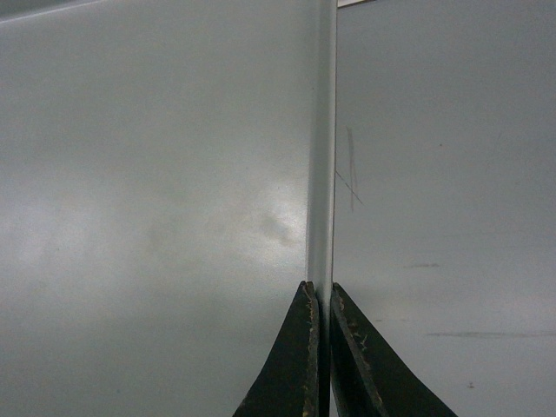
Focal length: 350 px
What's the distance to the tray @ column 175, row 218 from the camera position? About 4.9 in.
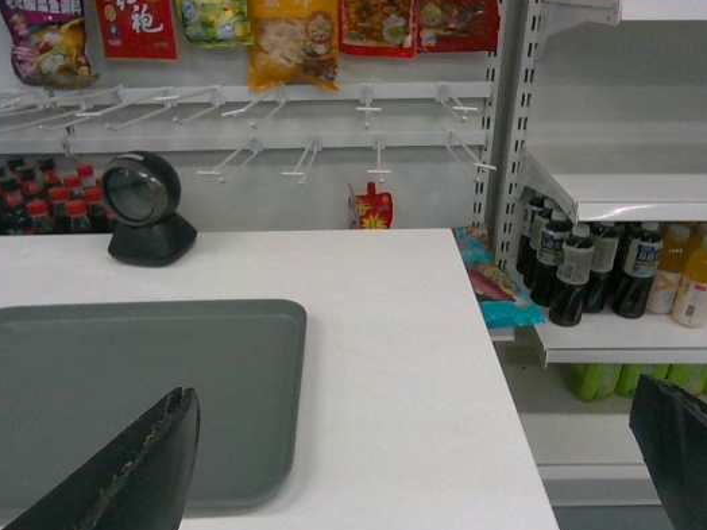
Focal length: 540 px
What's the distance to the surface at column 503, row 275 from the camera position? About 41.0 in.
